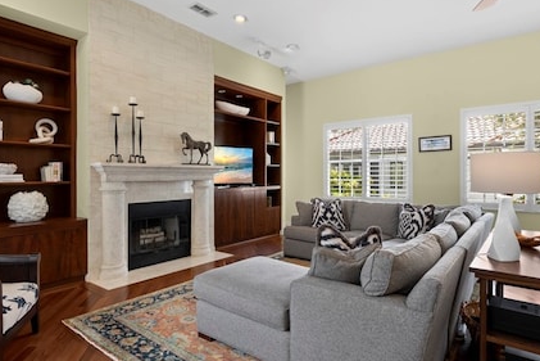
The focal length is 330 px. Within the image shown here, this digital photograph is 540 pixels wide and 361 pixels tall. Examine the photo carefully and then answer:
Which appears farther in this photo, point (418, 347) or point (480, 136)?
point (480, 136)

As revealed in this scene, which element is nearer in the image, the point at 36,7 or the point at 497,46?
the point at 36,7

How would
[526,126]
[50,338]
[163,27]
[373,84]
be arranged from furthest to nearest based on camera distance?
[373,84] → [526,126] → [163,27] → [50,338]

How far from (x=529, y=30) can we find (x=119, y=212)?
20.4 feet

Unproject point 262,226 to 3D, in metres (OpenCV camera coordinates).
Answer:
(-0.19, 0.88, 6.27)

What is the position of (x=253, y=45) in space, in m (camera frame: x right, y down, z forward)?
(-0.31, -2.23, 5.46)

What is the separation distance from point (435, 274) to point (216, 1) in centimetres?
380

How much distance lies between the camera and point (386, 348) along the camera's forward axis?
1.63 meters

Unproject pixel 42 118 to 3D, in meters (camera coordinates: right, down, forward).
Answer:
(-2.65, -0.71, 3.57)

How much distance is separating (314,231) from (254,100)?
3.05 meters

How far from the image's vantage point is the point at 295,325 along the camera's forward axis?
6.29 ft

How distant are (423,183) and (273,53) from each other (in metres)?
3.52

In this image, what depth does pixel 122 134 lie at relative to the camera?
3.90 m

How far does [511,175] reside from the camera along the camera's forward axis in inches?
84.6

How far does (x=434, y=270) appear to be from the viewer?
1.75 meters

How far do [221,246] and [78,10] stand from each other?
382 cm

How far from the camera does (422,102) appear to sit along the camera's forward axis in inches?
242

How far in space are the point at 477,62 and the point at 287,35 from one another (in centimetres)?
314

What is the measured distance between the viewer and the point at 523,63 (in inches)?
211

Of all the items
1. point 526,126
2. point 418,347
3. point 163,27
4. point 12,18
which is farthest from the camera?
point 526,126

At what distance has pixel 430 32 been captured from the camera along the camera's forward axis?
5100mm

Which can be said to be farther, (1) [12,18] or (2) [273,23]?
(2) [273,23]

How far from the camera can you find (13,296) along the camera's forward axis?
6.72 ft
